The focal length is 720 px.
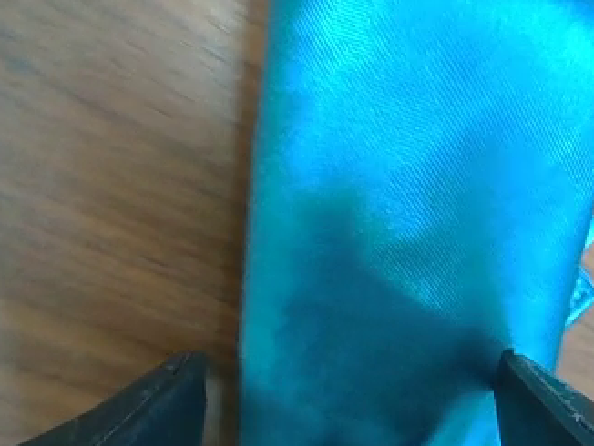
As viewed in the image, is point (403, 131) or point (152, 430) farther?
point (403, 131)

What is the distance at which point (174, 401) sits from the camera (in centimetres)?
12.3

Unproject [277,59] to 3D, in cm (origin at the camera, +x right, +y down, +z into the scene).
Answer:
(-0.3, -2.8, 12.8)

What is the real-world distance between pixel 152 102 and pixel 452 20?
0.189 feet

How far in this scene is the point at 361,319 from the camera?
13.8cm

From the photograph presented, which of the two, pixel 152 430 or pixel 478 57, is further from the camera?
pixel 478 57

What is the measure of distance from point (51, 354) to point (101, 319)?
12 mm

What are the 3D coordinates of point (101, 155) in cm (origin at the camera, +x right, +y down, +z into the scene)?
(-3.7, -1.2, 14.1)

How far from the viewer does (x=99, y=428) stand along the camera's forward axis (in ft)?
0.332

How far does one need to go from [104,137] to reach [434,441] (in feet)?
0.294

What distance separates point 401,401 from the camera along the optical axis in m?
0.143

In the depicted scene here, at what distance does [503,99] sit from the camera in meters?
0.134

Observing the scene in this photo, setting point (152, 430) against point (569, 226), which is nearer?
point (152, 430)

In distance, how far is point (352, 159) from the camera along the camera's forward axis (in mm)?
131

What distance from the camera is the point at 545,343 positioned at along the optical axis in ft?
0.490

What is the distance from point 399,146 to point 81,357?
7.8cm

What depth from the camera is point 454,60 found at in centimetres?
13.1

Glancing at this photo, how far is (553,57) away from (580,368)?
85 millimetres

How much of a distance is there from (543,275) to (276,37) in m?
0.071

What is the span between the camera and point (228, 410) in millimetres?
160

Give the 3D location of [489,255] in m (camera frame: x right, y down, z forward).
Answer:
(0.038, 0.007, 0.139)
